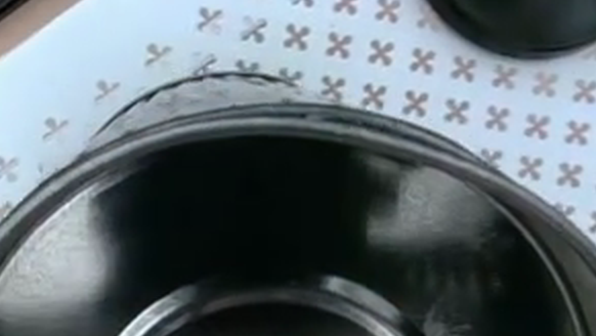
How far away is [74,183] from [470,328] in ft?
0.154

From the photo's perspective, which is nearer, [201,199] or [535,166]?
[201,199]

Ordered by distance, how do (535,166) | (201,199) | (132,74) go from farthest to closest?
(535,166) > (132,74) > (201,199)

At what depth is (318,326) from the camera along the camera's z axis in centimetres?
7.3

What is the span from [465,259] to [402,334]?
1.1 centimetres

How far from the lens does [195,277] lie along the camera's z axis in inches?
2.81

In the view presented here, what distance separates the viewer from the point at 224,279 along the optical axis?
7.1cm

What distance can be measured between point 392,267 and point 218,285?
0.063ft

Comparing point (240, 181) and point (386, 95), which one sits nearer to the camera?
point (240, 181)

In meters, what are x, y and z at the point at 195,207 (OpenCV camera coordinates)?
(-0.011, 0.004, 0.070)

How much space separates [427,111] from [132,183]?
0.123m

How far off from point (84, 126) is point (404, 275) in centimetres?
10.6

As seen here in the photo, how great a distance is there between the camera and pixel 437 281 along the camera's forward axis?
0.077m

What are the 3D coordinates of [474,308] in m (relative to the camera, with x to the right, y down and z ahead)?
(0.019, 0.016, 0.078)

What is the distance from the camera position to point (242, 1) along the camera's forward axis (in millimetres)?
169

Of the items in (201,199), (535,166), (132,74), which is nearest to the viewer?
(201,199)

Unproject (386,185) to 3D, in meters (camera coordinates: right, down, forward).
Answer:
(0.009, 0.002, 0.074)

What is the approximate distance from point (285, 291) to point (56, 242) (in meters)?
0.025

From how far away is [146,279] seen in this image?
0.070m

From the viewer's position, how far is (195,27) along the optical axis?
0.166 meters

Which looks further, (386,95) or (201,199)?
(386,95)

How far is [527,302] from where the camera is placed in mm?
78

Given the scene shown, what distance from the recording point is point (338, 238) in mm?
74
